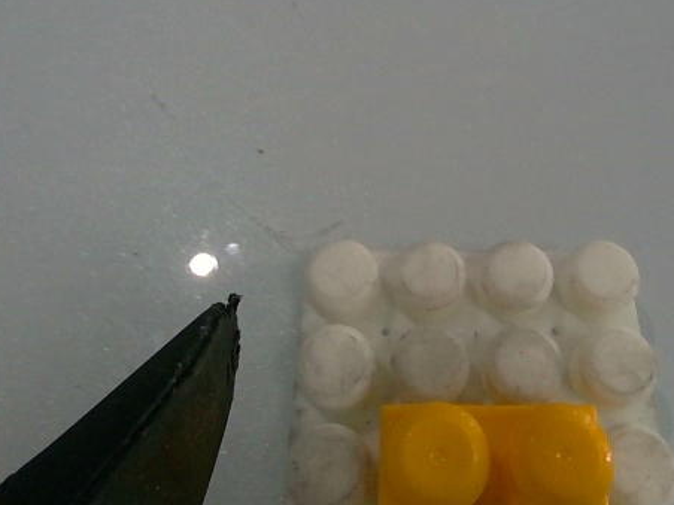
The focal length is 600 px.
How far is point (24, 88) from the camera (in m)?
0.298
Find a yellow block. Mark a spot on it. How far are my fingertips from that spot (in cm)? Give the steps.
Where the fingertips would meet: at (464, 293), depth ≈ 10.2 cm
Yellow block: at (486, 458), depth ≈ 14.9 cm
Ahead = object depth - fingertip depth = 14.9 - 10.2 = 4.7 cm
Right of the fingertips ≈ 1.0 cm
Down from the fingertips ≈ 5.2 cm
Total distance = √(ahead² + right² + down²) = √(4.7² + 1.0² + 5.2²) = 7.1 cm
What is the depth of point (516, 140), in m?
0.280
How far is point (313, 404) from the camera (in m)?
0.196
